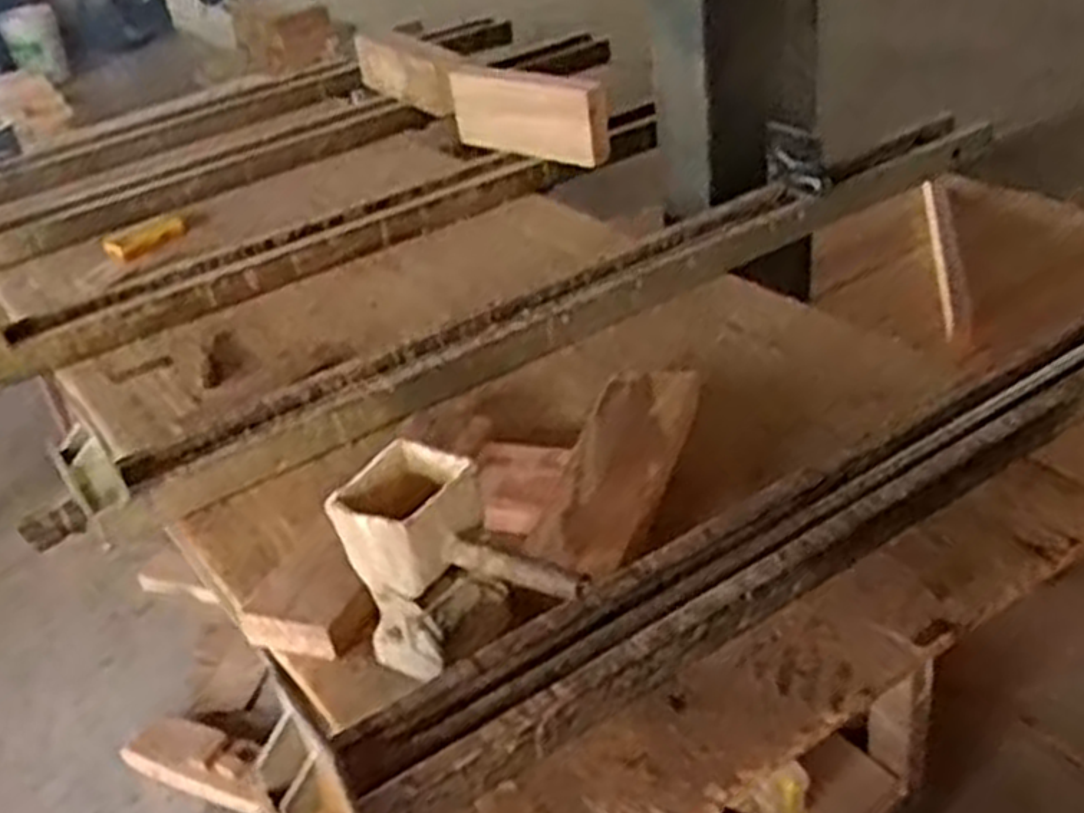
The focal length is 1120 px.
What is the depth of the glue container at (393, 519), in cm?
98.2
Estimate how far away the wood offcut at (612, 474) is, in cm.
118.4
